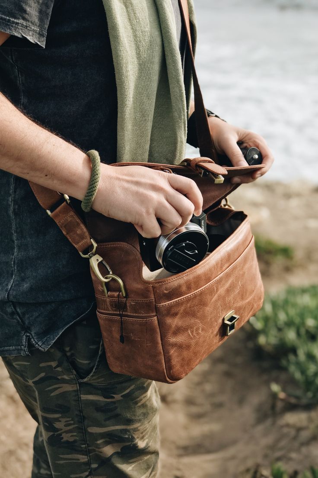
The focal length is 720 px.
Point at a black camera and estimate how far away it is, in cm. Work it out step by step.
Position in the image: (176, 247)
Edge pixels: (143, 261), (206, 234)
Size in pixels = sqrt((206 - 143)^2 + (261 - 234)^2) = 69 px
Actual size: about 7.6 cm
Depth = focal length * actual size / size in pixels = 720 * 7.6 / 69 = 79.3 cm
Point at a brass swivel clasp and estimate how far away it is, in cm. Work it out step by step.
Position in the image: (97, 272)
Edge pixels: (90, 238), (123, 297)
Size in pixels = sqrt((123 - 90)^2 + (297 - 238)^2) = 68 px
Actual size: about 7.4 cm
Depth = focal length * actual size / size in pixels = 720 * 7.4 / 68 = 78.4 cm
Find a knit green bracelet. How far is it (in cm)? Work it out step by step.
Position in the image: (92, 180)
Edge pixels: (87, 211), (96, 151)
Size in pixels = sqrt((96 - 87)^2 + (211 - 151)^2) = 61 px
Actual size: about 6.4 cm
Depth = focal length * actual size / size in pixels = 720 * 6.4 / 61 = 75.5 cm
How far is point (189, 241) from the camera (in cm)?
80.7
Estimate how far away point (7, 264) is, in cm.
83.4
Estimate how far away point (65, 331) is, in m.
0.85
